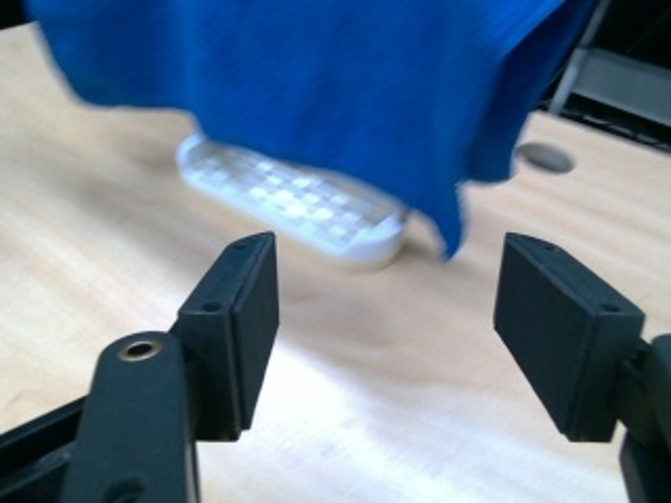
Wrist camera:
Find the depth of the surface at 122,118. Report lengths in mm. 381 millimeters.
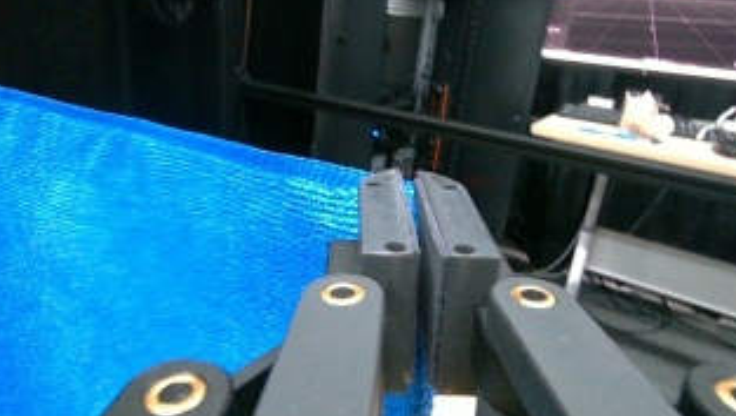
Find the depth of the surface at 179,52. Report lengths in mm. 1405 millimeters.
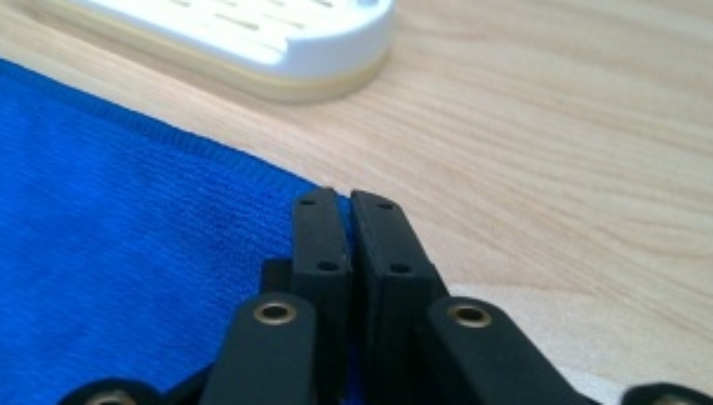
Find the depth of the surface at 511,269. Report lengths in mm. 144 millimeters.
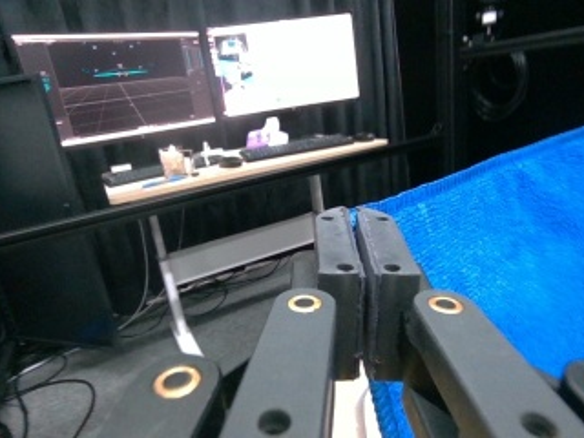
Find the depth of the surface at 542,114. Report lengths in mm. 1240 millimeters.
